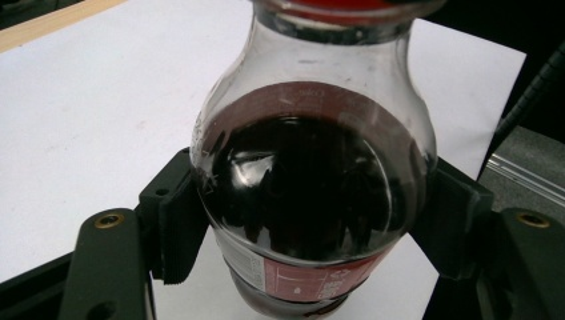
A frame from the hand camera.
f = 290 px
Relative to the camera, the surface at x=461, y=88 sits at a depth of 33.1 cm.
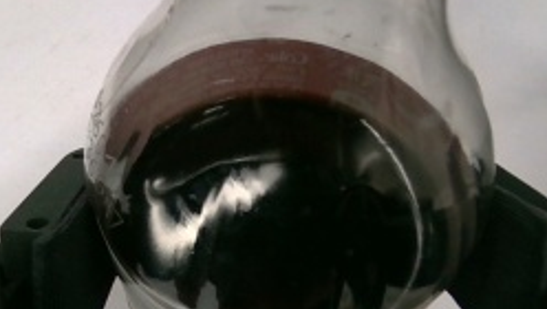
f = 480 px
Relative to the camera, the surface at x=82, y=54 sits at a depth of 26.0 cm.
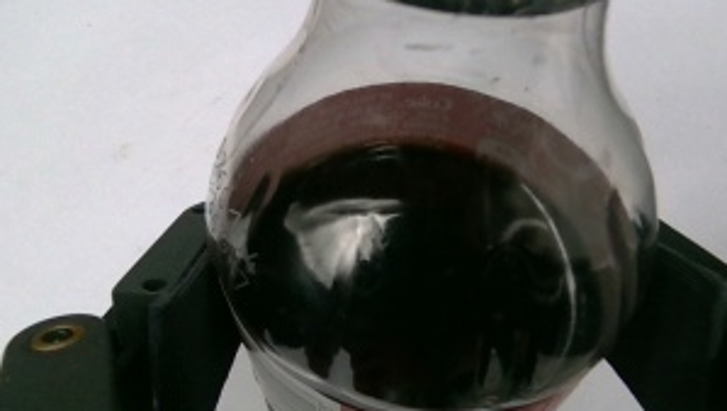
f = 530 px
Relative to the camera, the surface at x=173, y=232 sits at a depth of 9.2 cm.
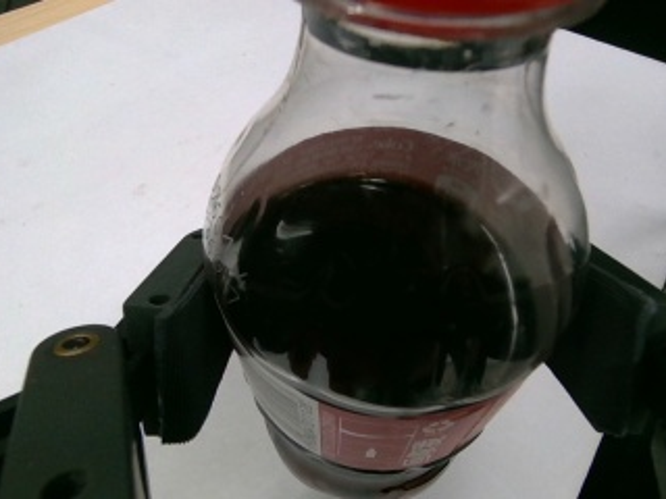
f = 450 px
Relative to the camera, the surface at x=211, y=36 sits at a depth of 38.9 cm.
